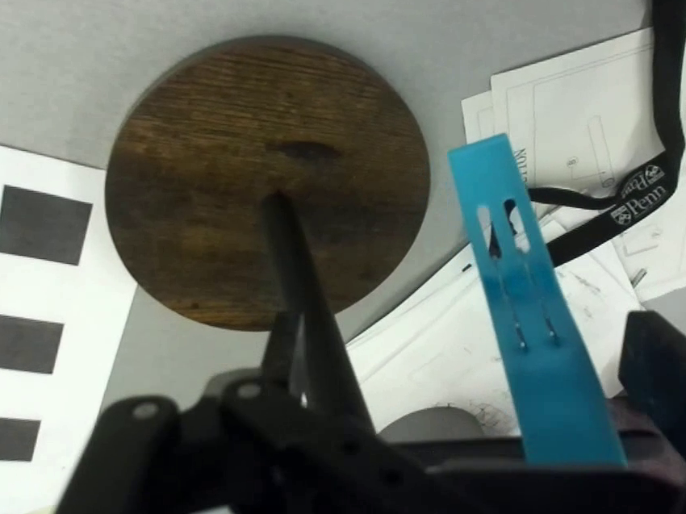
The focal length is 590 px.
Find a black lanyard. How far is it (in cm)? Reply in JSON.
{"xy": [671, 83], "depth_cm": 32.7}
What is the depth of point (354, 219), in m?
0.317
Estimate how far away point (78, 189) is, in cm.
28.5
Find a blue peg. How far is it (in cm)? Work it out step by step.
Pixel: (541, 350)
Edge pixels: (492, 323), (564, 298)
Size in pixels = sqrt((564 - 492)**2 + (323 - 298)**2) = 76 px
Physical size ~ 2.1 cm
Distance = focal length * physical size / size in pixels = 590 * 2.1 / 76 = 16.3 cm
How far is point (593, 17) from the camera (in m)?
0.302
